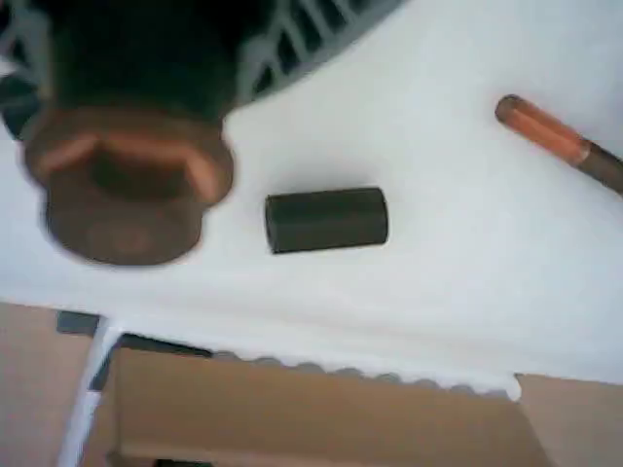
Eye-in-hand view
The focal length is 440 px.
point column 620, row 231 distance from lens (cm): 26.7
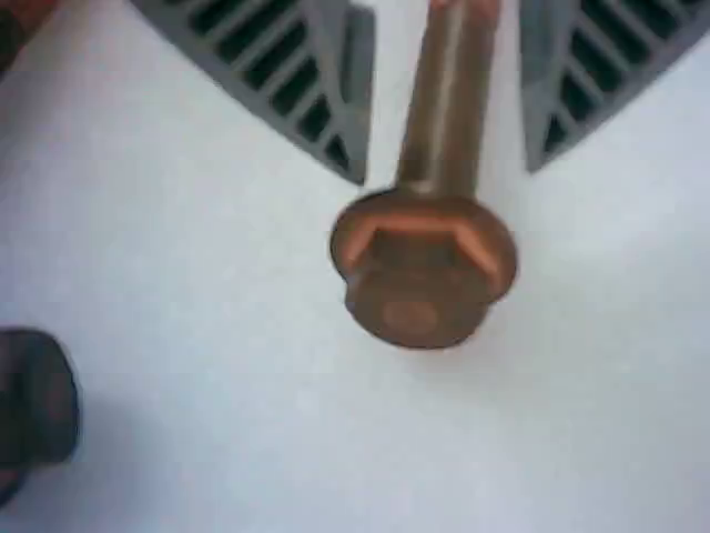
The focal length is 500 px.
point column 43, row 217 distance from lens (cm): 11.9
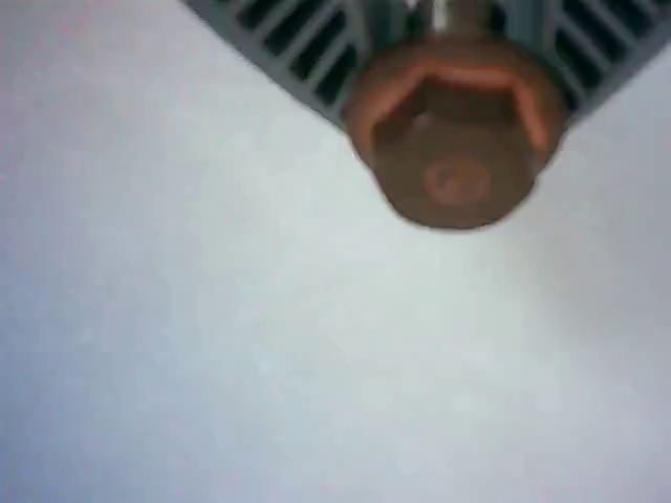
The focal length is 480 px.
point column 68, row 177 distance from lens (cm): 13.9
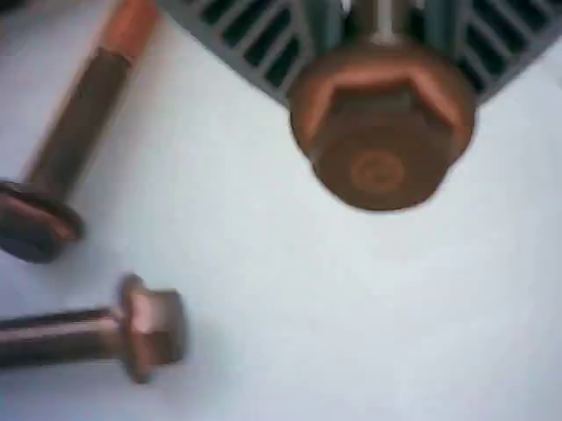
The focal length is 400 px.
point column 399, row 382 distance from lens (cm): 24.7
